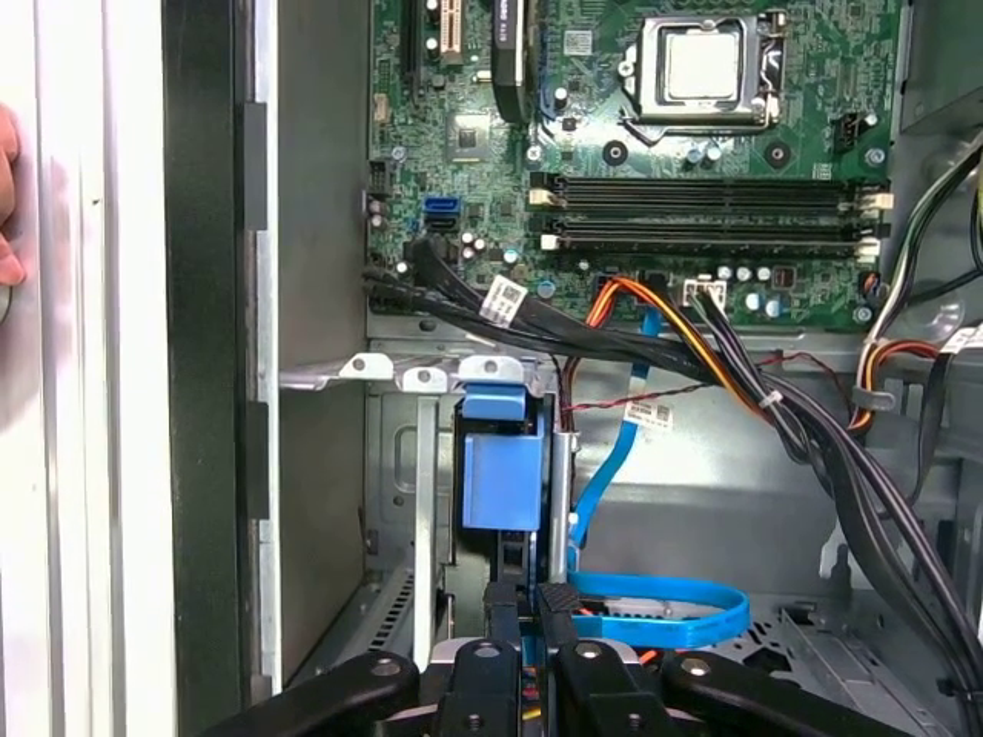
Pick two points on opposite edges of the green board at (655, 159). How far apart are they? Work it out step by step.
Physical size ≈ 24.7 cm
Endpoints: (370, 153), (886, 165)
Size in the image = √((886 − 370)² + (165 − 153)²) = 516 px
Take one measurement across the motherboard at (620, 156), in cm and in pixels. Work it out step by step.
Physical size ≈ 24.7 cm
Endpoints: (370, 148), (888, 165)
Size in the image = √((888 − 370)² + (165 − 148)²) = 518 px
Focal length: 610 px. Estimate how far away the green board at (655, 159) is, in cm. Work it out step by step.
Depth = focal length × physical size / size in the image = 610 × 24.7 / 516 = 29.2 cm
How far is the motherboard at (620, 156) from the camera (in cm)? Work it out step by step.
Depth = focal length × physical size / size in the image = 610 × 24.7 / 518 = 29.1 cm
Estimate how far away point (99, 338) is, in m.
0.350
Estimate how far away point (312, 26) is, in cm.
23.0
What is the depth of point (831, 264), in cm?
28.9
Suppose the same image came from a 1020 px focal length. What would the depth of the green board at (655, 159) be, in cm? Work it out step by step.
Depth = focal length × physical size / size in the image = 1020 × 24.7 / 516 = 48.8 cm
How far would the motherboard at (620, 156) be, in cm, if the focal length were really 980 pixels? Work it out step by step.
Depth = focal length × physical size / size in the image = 980 × 24.7 / 518 = 46.7 cm
